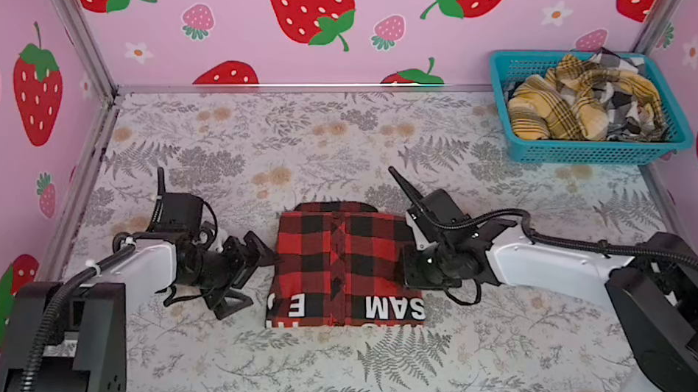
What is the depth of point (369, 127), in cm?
117.0
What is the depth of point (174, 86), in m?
1.279
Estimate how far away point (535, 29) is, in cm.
116.0
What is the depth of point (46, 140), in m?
1.027
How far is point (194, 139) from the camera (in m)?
1.150
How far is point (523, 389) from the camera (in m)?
0.828
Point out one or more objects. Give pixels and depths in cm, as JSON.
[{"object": "yellow plaid shirt", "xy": [564, 104], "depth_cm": 105.9}, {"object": "teal plastic basket", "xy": [557, 108], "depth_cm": 105.8}]
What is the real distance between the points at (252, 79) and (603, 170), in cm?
78.2
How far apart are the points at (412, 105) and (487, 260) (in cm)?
59.0
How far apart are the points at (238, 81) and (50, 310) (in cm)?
82.3
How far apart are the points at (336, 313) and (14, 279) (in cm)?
55.5
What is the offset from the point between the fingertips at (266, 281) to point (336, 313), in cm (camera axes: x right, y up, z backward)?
11.7, -3.9, 4.9
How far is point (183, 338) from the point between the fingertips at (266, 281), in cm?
16.1
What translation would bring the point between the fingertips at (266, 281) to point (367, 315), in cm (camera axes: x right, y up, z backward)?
16.7, -4.1, 4.8
